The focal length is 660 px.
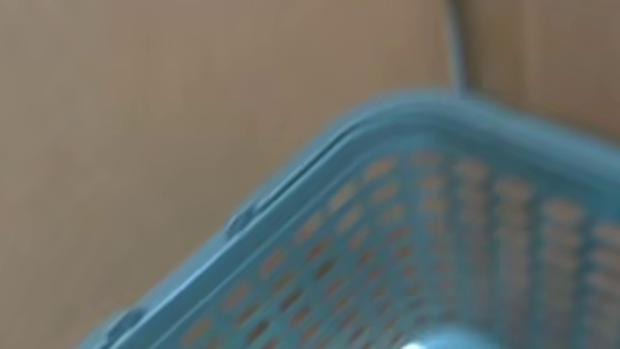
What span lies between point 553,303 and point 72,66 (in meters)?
0.387

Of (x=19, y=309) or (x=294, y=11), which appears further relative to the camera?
(x=294, y=11)

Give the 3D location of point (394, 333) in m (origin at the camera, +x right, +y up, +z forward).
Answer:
(0.075, -0.144, 0.606)

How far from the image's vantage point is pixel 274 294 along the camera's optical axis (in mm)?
481

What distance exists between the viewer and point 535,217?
1.502ft

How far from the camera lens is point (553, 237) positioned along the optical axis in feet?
1.491

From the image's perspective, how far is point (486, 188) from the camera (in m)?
0.479

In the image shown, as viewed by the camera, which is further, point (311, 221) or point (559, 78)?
point (559, 78)

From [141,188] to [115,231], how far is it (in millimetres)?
42

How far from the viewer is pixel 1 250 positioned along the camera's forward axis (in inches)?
18.41

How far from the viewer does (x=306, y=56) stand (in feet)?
2.100

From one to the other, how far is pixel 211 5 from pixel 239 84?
79 millimetres

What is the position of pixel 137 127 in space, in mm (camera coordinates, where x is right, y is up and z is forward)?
(-139, 38, 524)

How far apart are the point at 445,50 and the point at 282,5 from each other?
27.7 cm

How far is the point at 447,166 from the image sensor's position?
1.620ft

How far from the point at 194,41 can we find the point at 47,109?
0.445 feet

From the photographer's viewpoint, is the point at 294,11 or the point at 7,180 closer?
the point at 7,180

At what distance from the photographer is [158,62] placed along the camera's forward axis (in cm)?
51.8

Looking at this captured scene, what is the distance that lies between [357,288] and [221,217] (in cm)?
15.7

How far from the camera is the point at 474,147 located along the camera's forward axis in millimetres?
463

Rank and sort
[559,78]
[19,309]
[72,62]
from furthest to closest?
[559,78] > [19,309] > [72,62]

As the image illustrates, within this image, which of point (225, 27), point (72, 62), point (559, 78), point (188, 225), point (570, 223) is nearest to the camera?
point (570, 223)

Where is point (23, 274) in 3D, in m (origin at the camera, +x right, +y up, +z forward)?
(-0.221, -0.077, 0.488)
